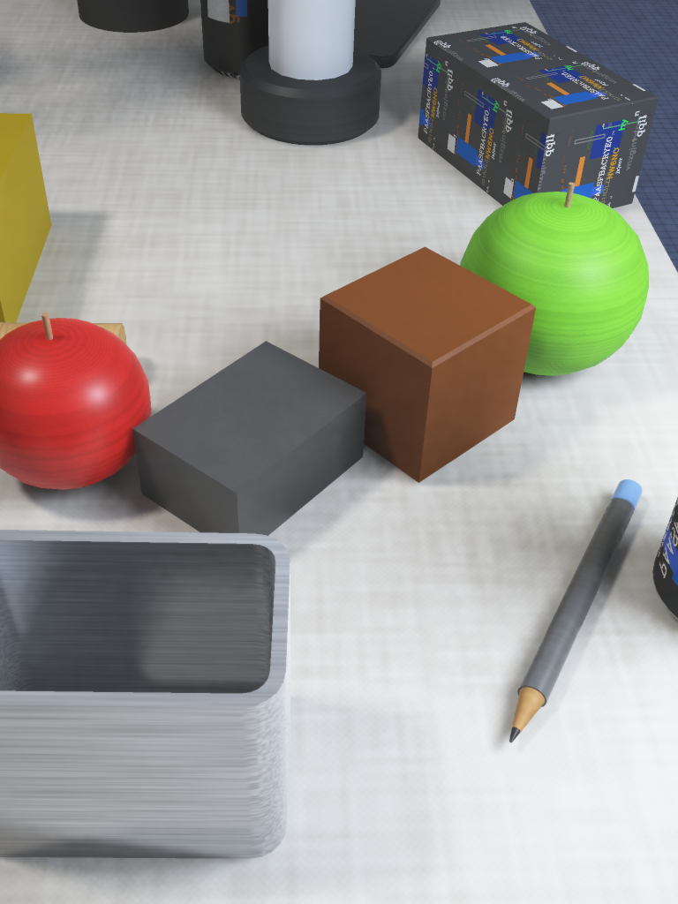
Query: Kindly provide the distance between the cube at x=427, y=357 and the pen at x=575, y=606. Reply in plain English.
Result: My estimate is 0.101 m.
Query: Is the box at x=532, y=116 more distant from the camera than 0.7 m? Reply YES or NO.
Result: NO
Query: Range to the block at x=251, y=443? Reply in plain English.
Result: About 0.364 m from the camera.
Query: Pixel x=129, y=782 is how far from the block at x=251, y=443? Reply in plain English.
Result: I'd say 0.141 m.
Query: From where this photo was taken, how far away is pixel x=159, y=577? Reply in plain English.
Result: Roughly 0.281 m from the viewpoint.
Query: I'm trying to figure out how much farther back pixel x=136, y=524 is than pixel x=129, y=782. Any idea? Reply in plain English.
Result: Pixel x=136, y=524 is farther by 0.123 m.
Query: How much distance separates the camera from the cube at x=427, y=357? Reply in plain English.
Result: Around 0.362 m.
